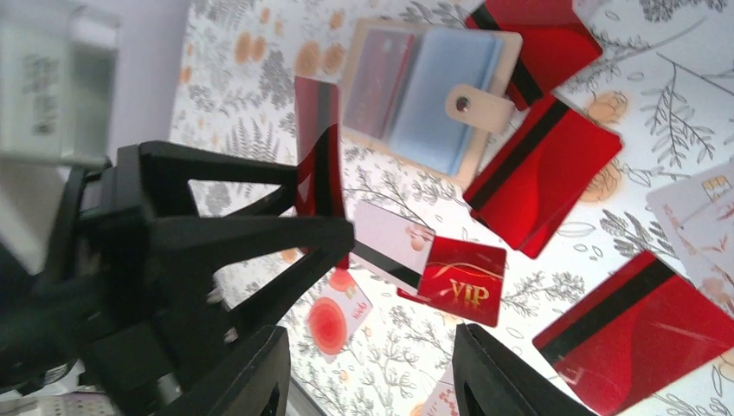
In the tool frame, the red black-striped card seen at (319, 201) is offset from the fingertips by 2.6 centimeters to the left, 0.4 centimeters up and 7.9 centimeters forward.
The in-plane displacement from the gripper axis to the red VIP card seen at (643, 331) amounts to 14.0 centimeters to the right and 6.8 centimeters down.
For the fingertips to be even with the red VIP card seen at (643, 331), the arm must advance 8.0 centimeters.
